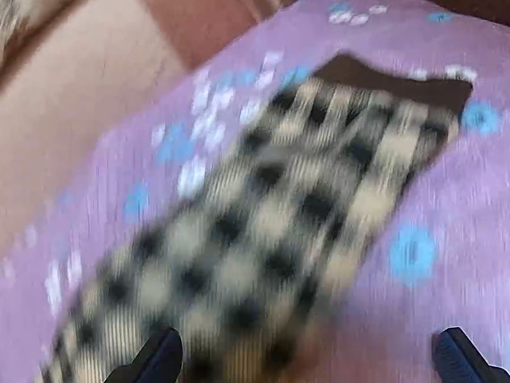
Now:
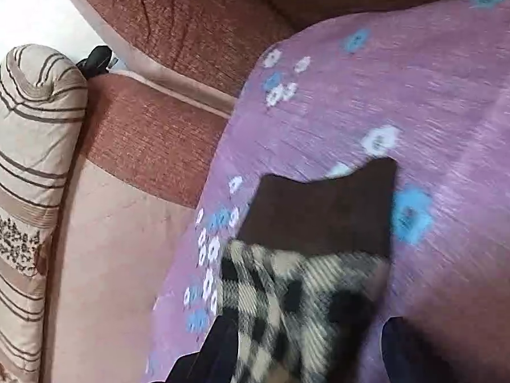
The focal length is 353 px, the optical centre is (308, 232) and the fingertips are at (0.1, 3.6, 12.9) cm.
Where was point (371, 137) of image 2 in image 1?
[453, 68]
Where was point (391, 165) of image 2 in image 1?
[470, 86]
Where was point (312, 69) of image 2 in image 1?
[387, 16]
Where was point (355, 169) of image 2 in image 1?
[436, 79]
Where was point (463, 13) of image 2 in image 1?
out of view
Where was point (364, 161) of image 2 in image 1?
[446, 77]
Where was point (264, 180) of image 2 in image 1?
[340, 53]
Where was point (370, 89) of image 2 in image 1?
[450, 46]
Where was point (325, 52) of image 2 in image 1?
[404, 11]
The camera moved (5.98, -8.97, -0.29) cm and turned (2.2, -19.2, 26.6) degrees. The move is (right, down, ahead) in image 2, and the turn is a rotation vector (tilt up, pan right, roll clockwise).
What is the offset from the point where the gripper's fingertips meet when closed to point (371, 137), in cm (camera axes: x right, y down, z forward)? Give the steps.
Match in image 1: (453, 68)
Lens distortion: too large to triangulate
Depth ≈ 16.4 cm
Right of the camera ≈ 3.0 cm
Down from the camera ≈ -4.6 cm
Offset = (right, down, depth) - fingertips = (3.0, -4.6, 16.4) - (0.1, 3.6, 12.9) = (2.9, -8.2, 3.5) cm
Between the fingers? no
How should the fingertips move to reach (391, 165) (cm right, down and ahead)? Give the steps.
Match in image 1: (470, 86)
Lens distortion: too large to triangulate
Depth ≈ 14.7 cm
Right of the camera ≈ 3.6 cm
Down from the camera ≈ -2.9 cm
Offset = (right, down, depth) - fingertips = (3.6, -2.9, 14.7) - (0.1, 3.6, 12.9) = (3.5, -6.5, 1.8) cm
Between the fingers? no
